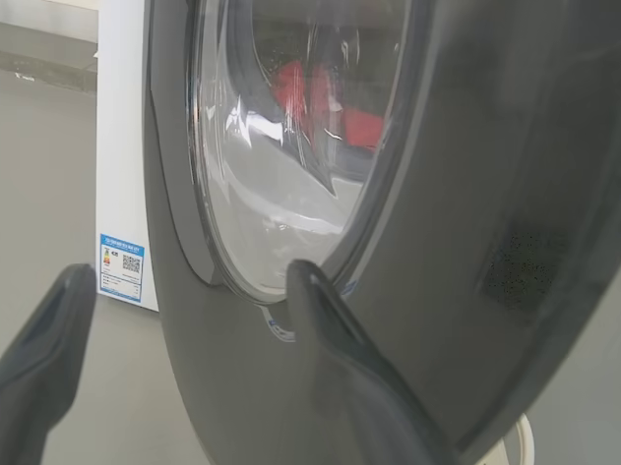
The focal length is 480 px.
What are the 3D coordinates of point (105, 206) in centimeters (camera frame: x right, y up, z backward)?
(-27.5, 3.2, -61.6)

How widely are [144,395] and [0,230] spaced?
0.43 metres

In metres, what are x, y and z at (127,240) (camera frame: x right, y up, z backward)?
(-0.251, -0.014, -0.639)

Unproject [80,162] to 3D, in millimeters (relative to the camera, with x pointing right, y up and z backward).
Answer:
(-504, 152, -986)

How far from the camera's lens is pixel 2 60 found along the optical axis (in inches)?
46.02

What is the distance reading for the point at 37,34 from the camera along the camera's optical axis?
48.76 inches

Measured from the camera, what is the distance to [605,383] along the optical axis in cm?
88.5

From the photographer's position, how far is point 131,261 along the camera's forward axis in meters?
0.66

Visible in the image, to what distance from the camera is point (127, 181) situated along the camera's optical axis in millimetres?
583

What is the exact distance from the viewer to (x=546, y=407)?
806mm

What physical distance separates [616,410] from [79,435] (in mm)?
772

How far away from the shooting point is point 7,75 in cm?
120.0

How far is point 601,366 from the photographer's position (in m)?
0.92

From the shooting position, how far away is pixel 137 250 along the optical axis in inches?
25.47
